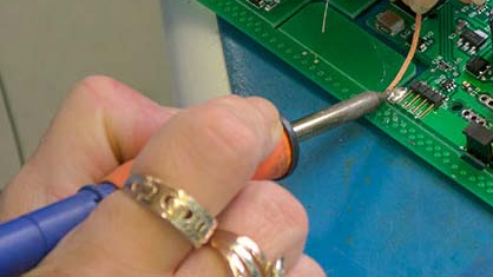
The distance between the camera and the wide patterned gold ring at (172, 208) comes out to 14 inches.
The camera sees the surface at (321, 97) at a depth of 19 inches.
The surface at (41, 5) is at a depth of 22 inches.
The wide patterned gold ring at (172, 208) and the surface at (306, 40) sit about 6 inches from each other.
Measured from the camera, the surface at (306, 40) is 20 inches away.
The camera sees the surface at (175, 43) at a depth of 20 inches.
